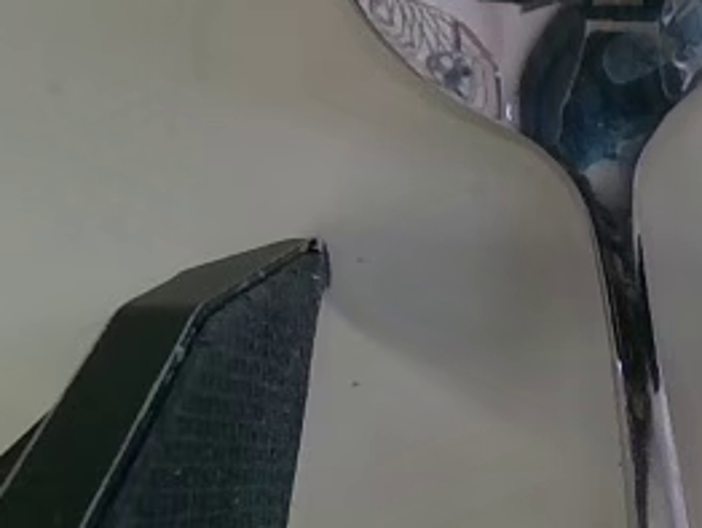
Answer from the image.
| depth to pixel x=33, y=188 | 10.5 cm |
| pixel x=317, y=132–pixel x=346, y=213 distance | 0.8 cm |
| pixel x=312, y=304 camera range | 10.1 cm |
